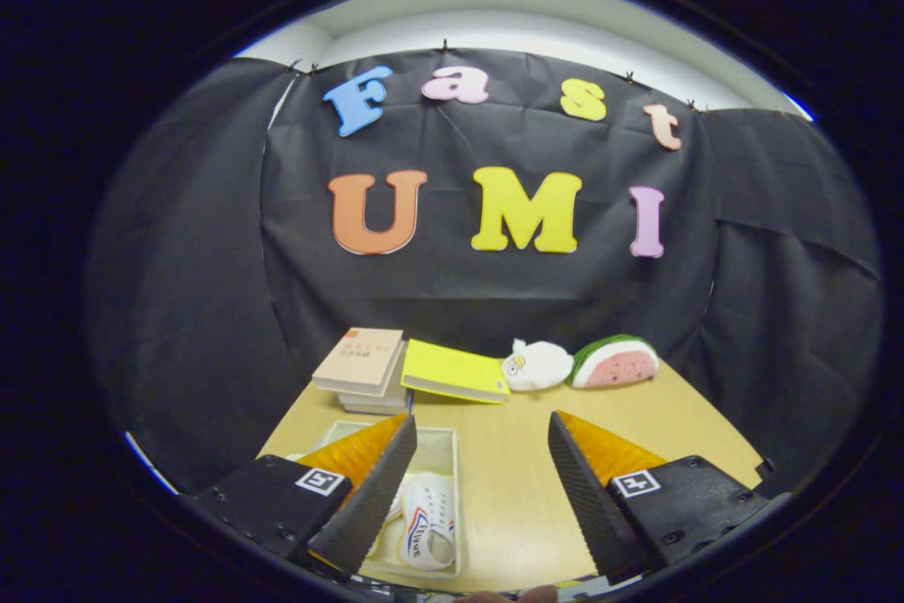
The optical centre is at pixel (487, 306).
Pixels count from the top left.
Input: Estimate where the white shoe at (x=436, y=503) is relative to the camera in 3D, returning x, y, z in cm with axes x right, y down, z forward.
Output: (-7.8, 34.6, 30.0)
